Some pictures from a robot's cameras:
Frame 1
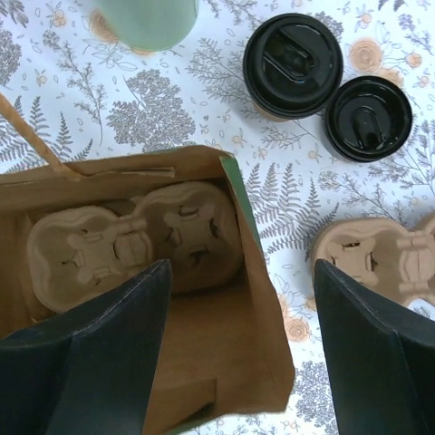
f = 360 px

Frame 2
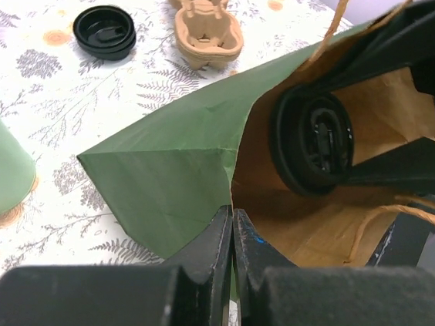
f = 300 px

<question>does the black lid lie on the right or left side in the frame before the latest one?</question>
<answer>Right.</answer>
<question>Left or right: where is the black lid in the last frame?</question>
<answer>Left.</answer>
